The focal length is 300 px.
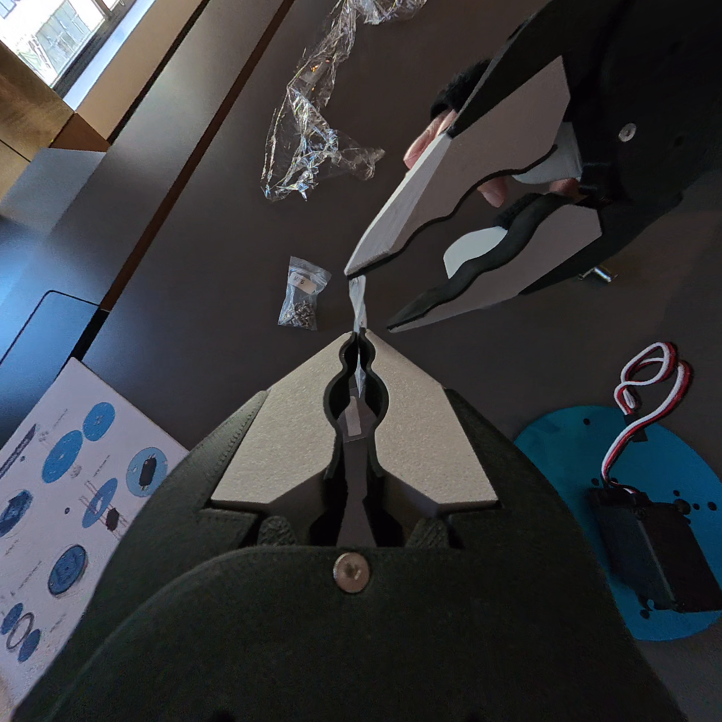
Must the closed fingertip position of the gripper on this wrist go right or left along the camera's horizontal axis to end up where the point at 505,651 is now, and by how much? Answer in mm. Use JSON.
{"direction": "right", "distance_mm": 21}

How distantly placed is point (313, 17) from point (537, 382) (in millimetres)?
554

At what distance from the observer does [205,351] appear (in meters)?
0.283

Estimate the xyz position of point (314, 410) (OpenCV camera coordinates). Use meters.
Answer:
(-0.014, 0.014, 0.088)

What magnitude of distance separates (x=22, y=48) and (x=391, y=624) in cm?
410.0

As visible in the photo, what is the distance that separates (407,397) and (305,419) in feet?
0.103

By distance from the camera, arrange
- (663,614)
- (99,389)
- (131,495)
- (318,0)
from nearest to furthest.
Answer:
(663,614) < (131,495) < (99,389) < (318,0)

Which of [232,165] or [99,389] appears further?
[232,165]

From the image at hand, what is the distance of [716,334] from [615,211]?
14.4 cm

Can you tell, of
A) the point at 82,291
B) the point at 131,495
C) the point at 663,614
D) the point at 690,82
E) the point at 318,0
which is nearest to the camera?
the point at 690,82

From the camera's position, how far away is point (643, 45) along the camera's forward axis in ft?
0.323

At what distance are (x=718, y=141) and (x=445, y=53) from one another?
330 mm

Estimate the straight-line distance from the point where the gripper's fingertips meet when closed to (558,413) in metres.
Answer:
0.146

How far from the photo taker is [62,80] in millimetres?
2412

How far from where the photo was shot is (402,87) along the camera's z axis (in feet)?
1.077

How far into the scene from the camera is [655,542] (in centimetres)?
13.6

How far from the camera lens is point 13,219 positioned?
1214 mm

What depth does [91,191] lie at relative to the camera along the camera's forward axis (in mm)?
408

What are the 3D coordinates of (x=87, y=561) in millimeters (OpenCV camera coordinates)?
(-219, 161, 243)

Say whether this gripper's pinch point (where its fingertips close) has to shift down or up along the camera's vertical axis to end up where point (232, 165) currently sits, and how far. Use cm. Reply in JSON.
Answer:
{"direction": "up", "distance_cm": 21.6}

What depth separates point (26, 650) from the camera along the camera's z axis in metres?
0.229

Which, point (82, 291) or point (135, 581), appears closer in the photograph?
point (135, 581)

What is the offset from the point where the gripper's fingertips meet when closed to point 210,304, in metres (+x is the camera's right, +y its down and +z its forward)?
(-0.148, -0.041, 0.147)

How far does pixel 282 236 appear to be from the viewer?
0.305 metres

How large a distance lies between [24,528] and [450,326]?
15.94 inches

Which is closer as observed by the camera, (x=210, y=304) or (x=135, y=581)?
(x=135, y=581)

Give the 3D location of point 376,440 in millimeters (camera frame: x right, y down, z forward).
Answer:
(4, 21, 79)
